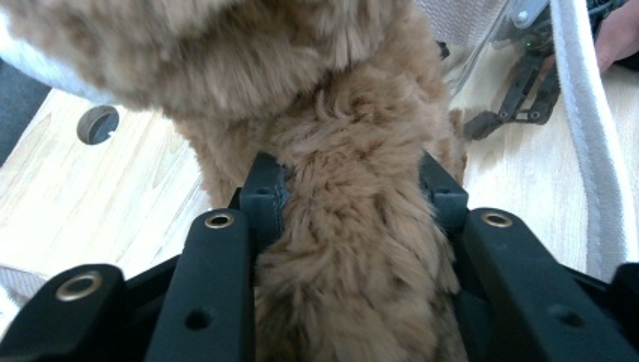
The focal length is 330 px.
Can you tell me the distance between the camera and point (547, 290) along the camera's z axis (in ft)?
0.185

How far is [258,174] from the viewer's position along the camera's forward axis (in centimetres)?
8.9

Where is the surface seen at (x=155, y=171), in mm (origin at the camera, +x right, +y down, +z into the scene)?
(-162, -9, 325)

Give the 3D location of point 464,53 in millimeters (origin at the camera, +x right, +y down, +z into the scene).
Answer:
(139, -120, 308)

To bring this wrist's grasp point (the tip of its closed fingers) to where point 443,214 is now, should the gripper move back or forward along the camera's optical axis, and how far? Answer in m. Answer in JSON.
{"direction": "back", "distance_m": 0.030}

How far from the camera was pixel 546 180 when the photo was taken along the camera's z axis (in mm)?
274

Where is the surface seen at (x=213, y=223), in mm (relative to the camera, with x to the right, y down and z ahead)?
(-25, 10, 78)

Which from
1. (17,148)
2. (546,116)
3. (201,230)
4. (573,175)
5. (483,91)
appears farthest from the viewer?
(17,148)

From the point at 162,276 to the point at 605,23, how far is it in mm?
300

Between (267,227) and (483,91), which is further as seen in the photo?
(483,91)

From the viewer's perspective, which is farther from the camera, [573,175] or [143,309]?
[573,175]

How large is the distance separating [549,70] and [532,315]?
9.65 inches

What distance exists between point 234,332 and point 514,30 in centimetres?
28.4

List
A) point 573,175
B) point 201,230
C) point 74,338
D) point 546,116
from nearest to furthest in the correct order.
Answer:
1. point 74,338
2. point 201,230
3. point 546,116
4. point 573,175

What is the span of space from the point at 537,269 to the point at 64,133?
1.435ft

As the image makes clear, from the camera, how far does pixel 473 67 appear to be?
312mm

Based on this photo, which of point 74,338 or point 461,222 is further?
point 461,222

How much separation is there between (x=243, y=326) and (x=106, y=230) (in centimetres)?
32.3

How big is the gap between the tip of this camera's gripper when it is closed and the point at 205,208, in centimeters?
22.5

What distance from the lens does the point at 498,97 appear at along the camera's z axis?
11.82 inches

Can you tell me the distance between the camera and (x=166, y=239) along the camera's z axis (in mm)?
300

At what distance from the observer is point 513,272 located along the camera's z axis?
61mm

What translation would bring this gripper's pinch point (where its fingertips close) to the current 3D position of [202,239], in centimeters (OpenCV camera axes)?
(-3.6, 0.6, -4.2)

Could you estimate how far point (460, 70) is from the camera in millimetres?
309

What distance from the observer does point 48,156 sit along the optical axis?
34.6 centimetres

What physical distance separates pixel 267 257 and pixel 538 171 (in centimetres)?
28.2

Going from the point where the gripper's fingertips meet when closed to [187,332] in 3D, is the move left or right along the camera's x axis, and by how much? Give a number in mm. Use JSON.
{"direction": "left", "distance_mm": 30}
